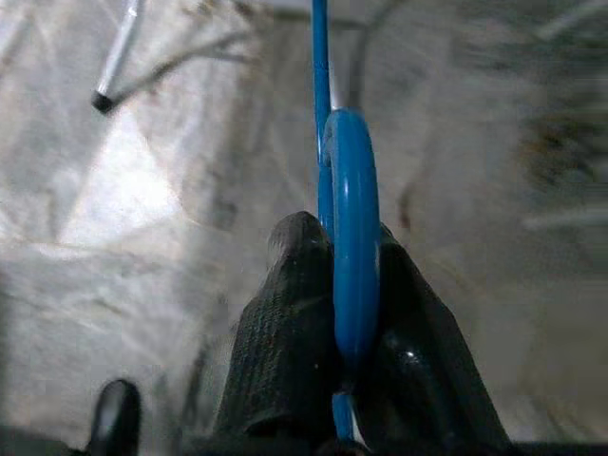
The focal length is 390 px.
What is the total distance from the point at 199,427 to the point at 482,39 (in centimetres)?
92.0

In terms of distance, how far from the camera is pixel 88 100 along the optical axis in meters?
0.78

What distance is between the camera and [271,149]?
0.73 m

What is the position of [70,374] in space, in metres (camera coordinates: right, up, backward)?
(-0.382, -0.247, -0.631)

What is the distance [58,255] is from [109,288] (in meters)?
0.12

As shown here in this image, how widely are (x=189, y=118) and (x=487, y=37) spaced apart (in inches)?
25.47

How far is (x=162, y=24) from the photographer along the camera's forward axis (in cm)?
82.9

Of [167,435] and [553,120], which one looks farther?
[553,120]

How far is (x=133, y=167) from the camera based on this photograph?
0.73 meters

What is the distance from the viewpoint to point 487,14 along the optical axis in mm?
827

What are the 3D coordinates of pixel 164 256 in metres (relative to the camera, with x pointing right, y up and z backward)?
(-0.245, -0.058, -0.680)

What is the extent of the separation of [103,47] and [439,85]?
2.339 ft

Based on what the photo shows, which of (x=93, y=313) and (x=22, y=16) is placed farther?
(x=22, y=16)

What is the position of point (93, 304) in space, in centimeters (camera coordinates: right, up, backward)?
(-36.1, -13.8, -66.1)

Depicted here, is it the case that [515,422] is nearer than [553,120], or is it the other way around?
[515,422]

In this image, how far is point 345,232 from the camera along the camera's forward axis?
0.06m

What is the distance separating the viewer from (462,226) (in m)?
0.69

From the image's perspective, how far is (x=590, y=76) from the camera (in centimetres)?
80.7

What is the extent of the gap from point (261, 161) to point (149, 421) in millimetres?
476

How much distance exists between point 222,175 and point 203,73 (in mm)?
234

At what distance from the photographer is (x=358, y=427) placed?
0.06m
